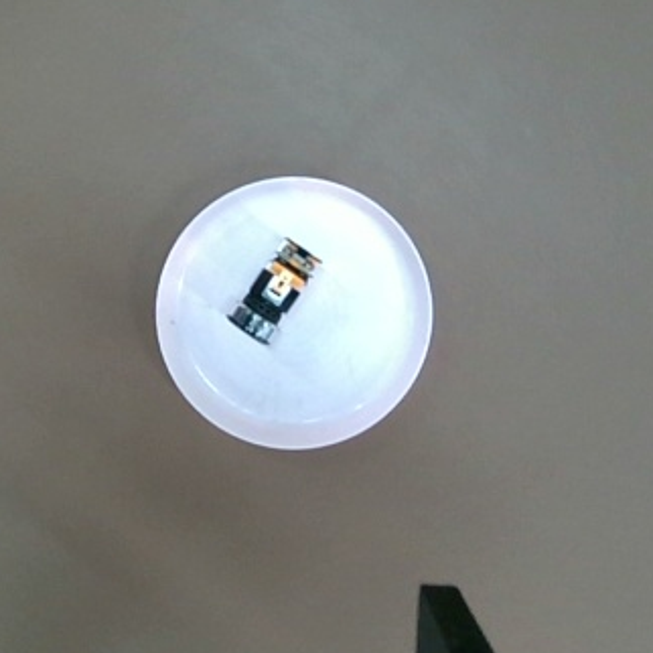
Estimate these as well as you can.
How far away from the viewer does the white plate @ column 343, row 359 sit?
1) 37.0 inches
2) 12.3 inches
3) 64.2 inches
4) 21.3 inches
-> 4) 21.3 inches
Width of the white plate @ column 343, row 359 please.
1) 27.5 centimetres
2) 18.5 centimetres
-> 2) 18.5 centimetres
